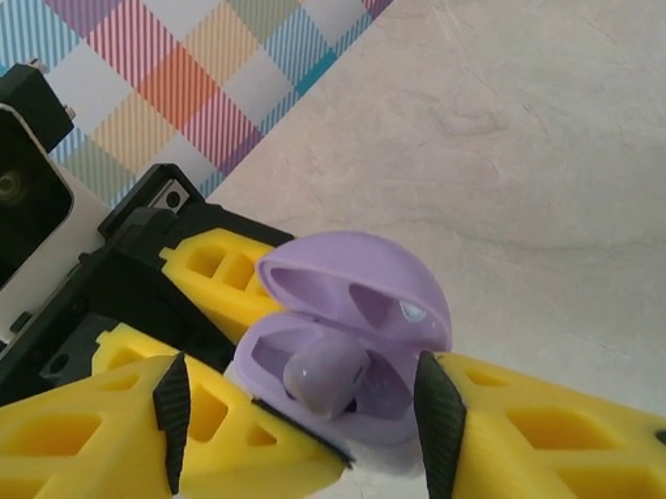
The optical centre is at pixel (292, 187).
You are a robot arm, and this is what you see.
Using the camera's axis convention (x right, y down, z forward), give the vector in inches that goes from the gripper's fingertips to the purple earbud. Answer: [0.2, 0.1, 0.4]
